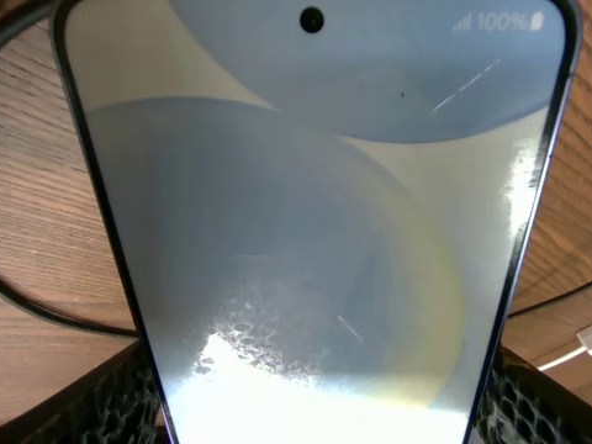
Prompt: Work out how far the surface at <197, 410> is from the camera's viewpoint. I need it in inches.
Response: 3.6in

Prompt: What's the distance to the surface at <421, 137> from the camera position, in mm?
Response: 60mm

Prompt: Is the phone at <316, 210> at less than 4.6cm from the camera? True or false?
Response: False

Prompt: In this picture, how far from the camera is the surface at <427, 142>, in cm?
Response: 6.0cm

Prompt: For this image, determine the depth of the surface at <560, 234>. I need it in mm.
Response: 258mm

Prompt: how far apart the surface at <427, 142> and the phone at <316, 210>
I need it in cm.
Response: 2.1cm

